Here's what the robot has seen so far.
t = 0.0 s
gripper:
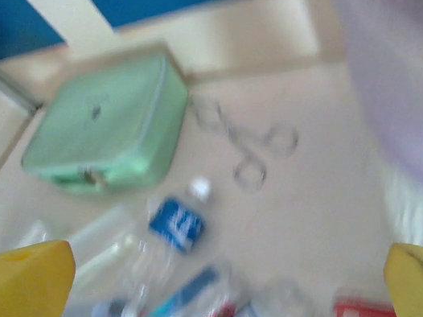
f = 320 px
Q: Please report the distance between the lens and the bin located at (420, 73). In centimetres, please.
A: 8.8 cm.
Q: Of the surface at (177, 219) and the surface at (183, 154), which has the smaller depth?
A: The surface at (177, 219).
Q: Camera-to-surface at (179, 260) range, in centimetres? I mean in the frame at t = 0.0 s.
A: 42.1 cm.
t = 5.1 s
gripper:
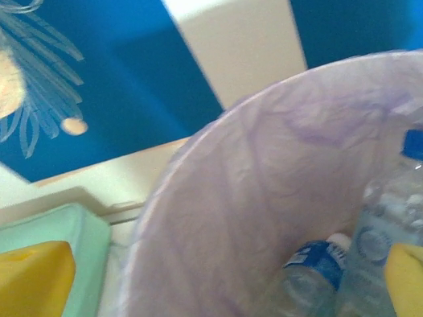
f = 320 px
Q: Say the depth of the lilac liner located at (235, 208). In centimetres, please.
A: 24.7 cm.
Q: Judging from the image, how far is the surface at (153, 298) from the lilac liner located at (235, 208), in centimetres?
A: 9.1 cm.
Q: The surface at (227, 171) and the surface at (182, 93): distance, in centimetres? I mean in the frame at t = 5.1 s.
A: 22.5 cm.
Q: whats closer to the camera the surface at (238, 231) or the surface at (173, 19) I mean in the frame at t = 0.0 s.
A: The surface at (238, 231).
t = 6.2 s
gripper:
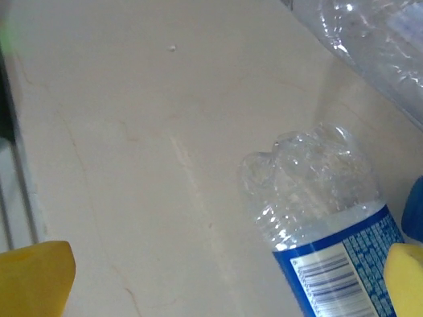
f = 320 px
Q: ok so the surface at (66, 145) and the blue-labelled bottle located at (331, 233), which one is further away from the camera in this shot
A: The surface at (66, 145).
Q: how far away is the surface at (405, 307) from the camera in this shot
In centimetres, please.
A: 8.5 cm.
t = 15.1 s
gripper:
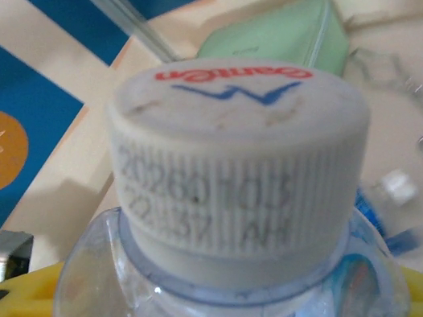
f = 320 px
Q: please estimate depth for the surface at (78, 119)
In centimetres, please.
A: 72.3 cm.
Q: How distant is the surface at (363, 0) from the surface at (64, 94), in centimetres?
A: 61.1 cm.
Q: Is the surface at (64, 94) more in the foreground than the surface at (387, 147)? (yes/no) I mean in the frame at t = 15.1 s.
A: No.
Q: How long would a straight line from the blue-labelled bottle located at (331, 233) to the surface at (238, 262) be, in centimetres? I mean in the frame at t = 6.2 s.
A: 8.4 cm.
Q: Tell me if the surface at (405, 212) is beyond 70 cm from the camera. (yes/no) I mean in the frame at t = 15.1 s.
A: No.
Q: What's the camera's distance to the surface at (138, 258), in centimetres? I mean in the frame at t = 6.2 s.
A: 22.5 cm.
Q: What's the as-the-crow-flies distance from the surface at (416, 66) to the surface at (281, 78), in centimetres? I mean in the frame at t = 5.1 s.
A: 22.1 cm.
